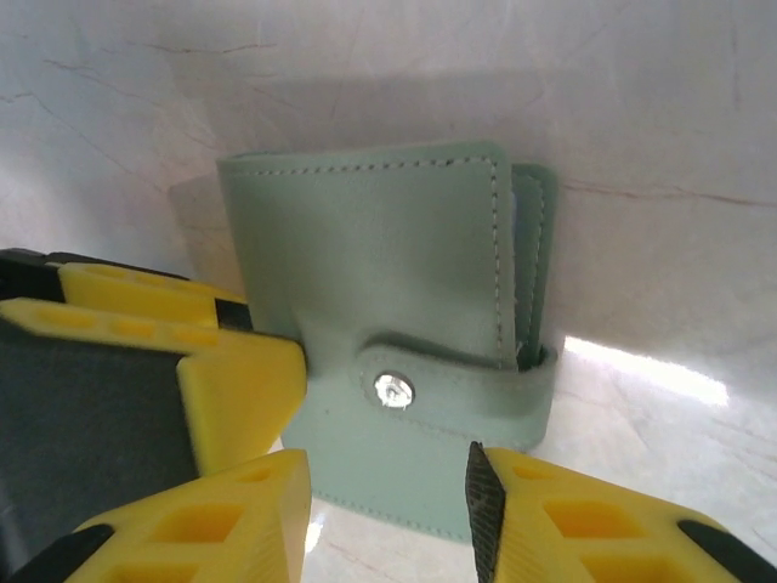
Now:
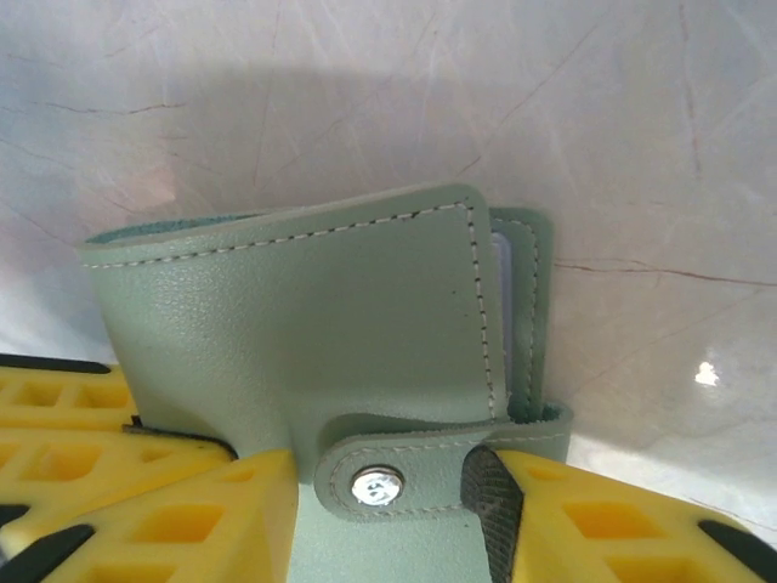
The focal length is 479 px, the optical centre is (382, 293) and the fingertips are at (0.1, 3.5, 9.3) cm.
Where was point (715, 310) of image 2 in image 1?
[744, 232]
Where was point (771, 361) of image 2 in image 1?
out of view
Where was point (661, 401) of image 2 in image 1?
[690, 322]
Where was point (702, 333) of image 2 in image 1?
[731, 255]
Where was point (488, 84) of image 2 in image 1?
[556, 26]
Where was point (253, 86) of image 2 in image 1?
[342, 26]
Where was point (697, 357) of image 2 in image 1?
[725, 279]
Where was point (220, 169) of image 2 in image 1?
[301, 105]
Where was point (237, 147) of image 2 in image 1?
[320, 84]
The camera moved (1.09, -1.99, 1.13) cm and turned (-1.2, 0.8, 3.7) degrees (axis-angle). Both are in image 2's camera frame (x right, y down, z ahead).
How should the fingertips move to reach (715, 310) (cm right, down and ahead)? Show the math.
Match in image 1: (744, 232)
Lens distortion: small
With the camera's turn undone = (744, 232) rotated by (1.2, -0.8, -3.7) degrees = (730, 200)
Shift in y = 200 - 310 = -110 px
Pixels from centre = 200 - 293 = -93 px
Depth = (focal length * move down - pixels from centre * move ahead) / shift = (479 * (-1.99) - (-93) * 1.13) / (-110) = (-953.21 - (-105.09)) / (-110) = -848.12 / (-110) = 7.7 cm
Right of the camera = (x - centre x) * depth / focal length = (715 - 382) * 7.7 / 479 = 5.4 cm
Down from the camera = (y - centre y) * depth / focal length = (310 - 293) * 7.7 / 479 = 0.3 cm
Offset = (right, down, depth) - fingertips = (5.4, 0.3, 7.7) - (0.1, 3.5, 9.3) = (5.3, -3.2, -1.6) cm
Is that point where the fingertips would close? no
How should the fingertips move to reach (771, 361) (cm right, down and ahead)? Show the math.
Match in image 1: out of view, so can't triangulate
Estimated depth: about 7.6 cm
Right of the camera = (x - centre x) * depth / focal length = (771 - 382) * 7.6 / 479 = 6.2 cm
Down from the camera = (y - centre y) * depth / focal length = (361 - 293) * 7.6 / 479 = 1.1 cm
Offset = (right, down, depth) - fingertips = (6.2, 1.1, 7.6) - (0.1, 3.5, 9.3) = (6.1, -2.4, -1.7) cm
Is that point where the fingertips would close? no
